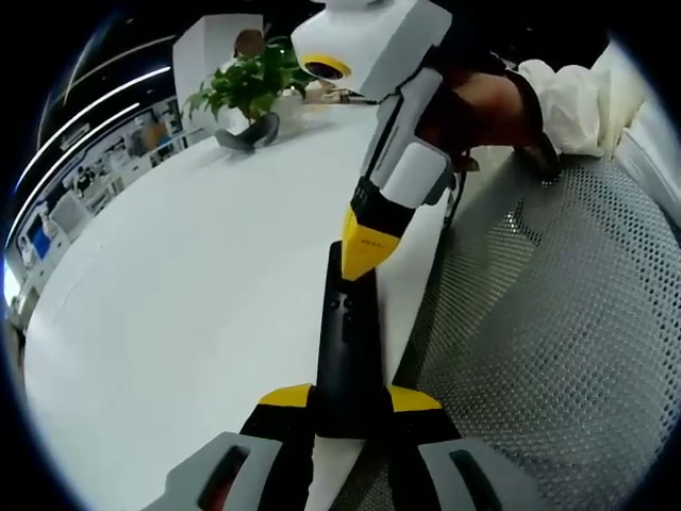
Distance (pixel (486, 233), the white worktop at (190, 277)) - 28.4 centimetres
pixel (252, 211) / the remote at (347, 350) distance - 22.5 centimetres
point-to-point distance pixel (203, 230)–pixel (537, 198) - 35.6 centimetres
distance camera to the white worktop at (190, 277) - 18.8 centimetres
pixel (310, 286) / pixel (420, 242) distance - 11.3 centimetres
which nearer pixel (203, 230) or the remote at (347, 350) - The remote at (347, 350)
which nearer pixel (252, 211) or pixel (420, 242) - Pixel (420, 242)
